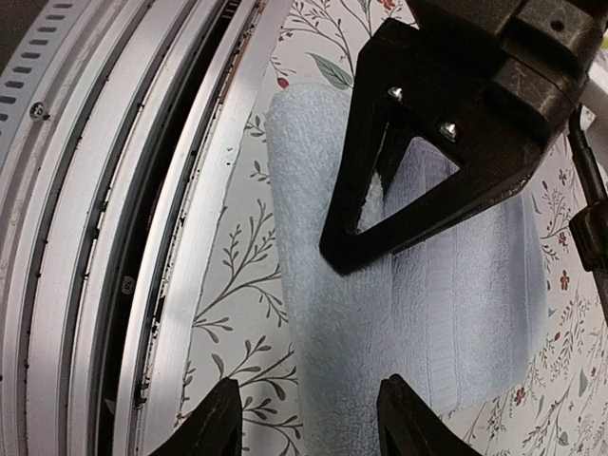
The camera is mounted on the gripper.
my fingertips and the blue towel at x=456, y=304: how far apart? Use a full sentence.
The gap from the gripper tips to the blue towel at x=456, y=304 is around 11.7 cm.

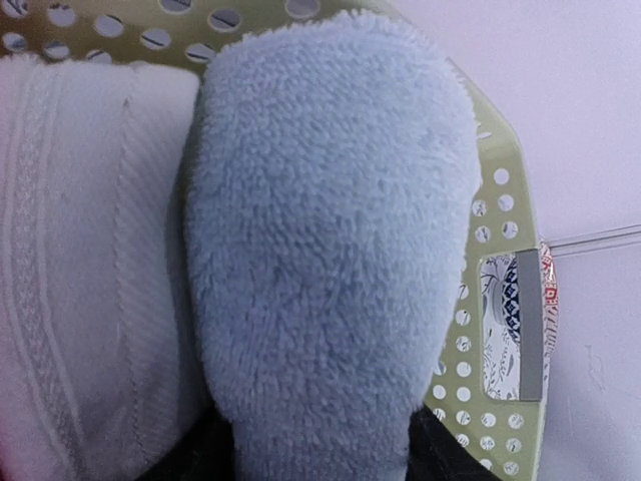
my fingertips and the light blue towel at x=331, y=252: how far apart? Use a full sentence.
The gap from the gripper tips to the light blue towel is around 6.2 cm.

